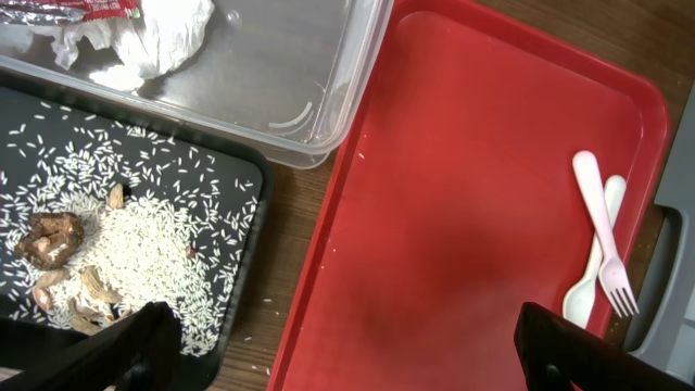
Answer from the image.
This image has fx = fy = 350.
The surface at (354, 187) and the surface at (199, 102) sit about 13.9cm from each other.
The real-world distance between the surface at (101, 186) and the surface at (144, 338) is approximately 23.3cm.
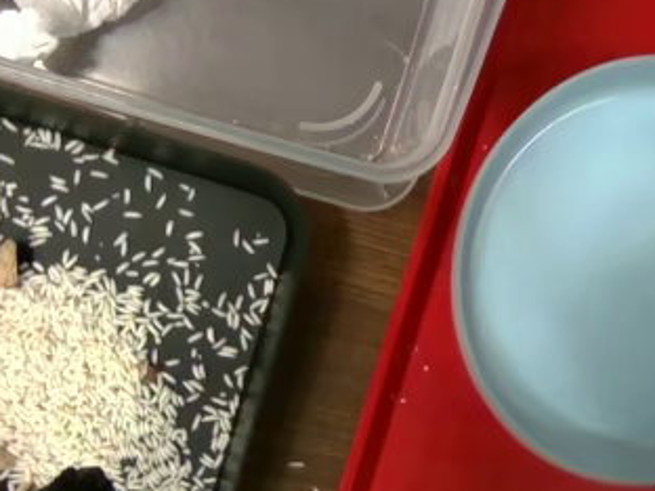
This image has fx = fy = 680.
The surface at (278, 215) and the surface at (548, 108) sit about 12.2cm from each other.
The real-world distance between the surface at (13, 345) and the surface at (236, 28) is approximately 15.3cm.
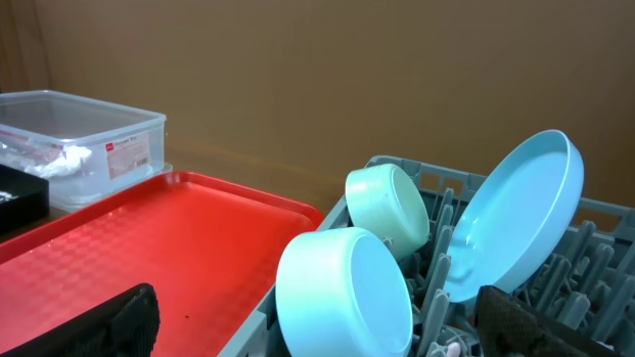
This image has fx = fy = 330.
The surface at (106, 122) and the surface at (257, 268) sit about 44.9cm from each other.
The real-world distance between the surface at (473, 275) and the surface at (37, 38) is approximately 107.8cm.
